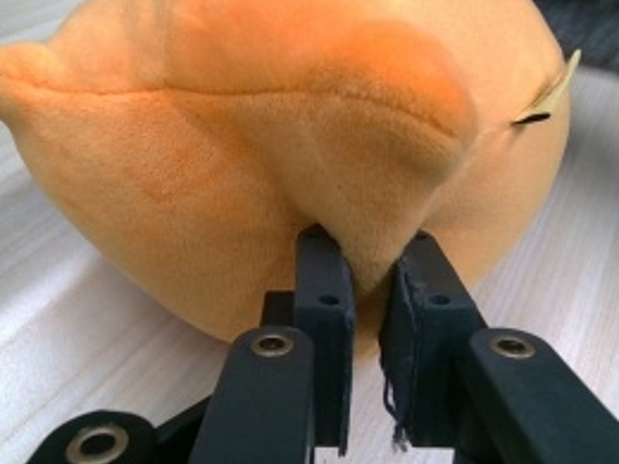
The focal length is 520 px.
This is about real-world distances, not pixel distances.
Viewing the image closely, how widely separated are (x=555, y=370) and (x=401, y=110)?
0.04 m

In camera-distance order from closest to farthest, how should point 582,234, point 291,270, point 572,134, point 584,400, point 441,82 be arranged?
point 584,400
point 441,82
point 291,270
point 582,234
point 572,134

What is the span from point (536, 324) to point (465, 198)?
0.10 metres

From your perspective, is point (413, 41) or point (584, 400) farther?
point (413, 41)

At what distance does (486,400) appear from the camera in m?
0.06

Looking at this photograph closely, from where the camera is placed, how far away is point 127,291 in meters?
0.16

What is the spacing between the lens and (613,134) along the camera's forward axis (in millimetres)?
286

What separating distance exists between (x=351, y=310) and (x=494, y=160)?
0.05 metres

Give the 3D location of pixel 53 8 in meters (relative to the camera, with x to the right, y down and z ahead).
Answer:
(-0.119, -0.104, 0.242)

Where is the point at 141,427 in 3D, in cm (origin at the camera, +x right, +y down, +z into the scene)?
(-2.0, 2.3, 6.1)

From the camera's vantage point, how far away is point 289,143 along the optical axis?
0.09 metres

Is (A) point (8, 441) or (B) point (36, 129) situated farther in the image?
(A) point (8, 441)

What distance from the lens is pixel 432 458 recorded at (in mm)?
147

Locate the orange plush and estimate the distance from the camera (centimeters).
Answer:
[289, 134], 9.1 centimeters

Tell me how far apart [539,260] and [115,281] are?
0.16 meters

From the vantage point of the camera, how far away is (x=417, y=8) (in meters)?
0.09

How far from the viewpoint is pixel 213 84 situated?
94mm

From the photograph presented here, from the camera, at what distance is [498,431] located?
0.198 feet
